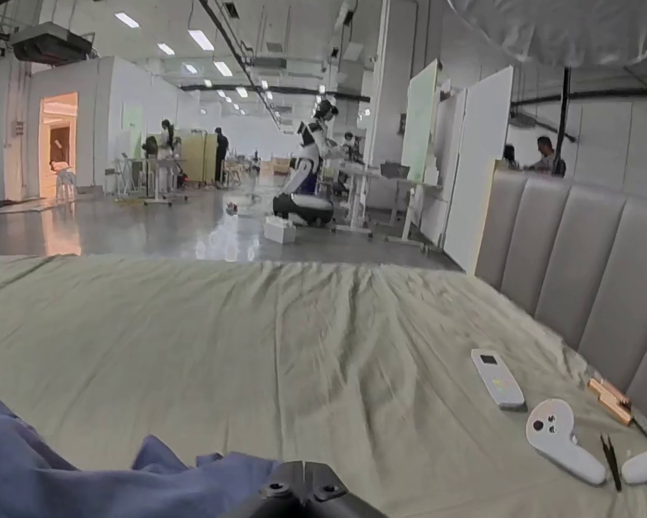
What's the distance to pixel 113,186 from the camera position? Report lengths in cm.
596.1 cm from the camera.

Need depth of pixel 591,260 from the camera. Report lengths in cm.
Roughly 56.7 cm from the viewpoint.

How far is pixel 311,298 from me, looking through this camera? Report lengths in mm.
About 716 mm.

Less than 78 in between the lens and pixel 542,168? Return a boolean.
False

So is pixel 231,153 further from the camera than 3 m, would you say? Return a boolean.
True

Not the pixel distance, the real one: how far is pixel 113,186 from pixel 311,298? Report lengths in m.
Roughly 6.847 m.

